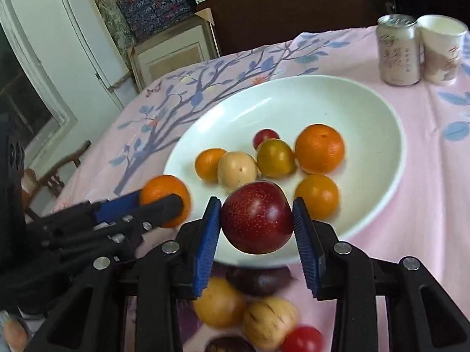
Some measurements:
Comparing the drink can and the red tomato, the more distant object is the drink can.
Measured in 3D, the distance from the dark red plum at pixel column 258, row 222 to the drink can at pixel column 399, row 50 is 276 millimeters.
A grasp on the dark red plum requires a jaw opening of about 35 millimeters.
